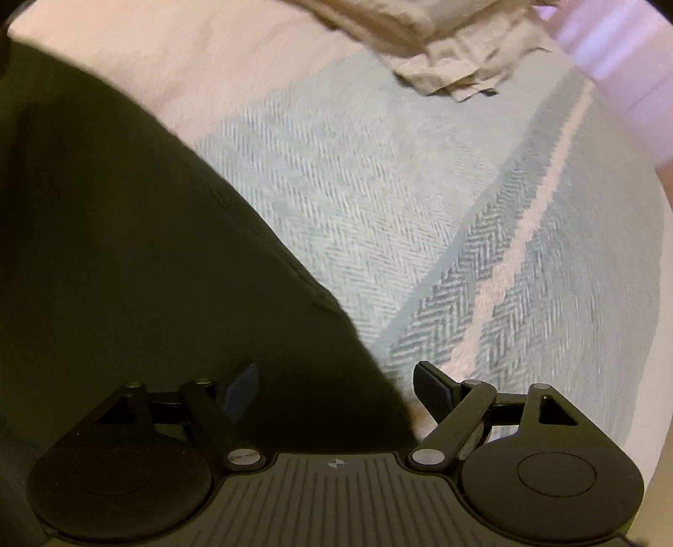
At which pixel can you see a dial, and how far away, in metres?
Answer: I don't see any dial in this image.
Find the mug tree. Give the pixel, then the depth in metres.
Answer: I can't spot any mug tree.
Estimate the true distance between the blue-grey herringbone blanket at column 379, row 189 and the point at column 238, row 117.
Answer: approximately 0.132 metres
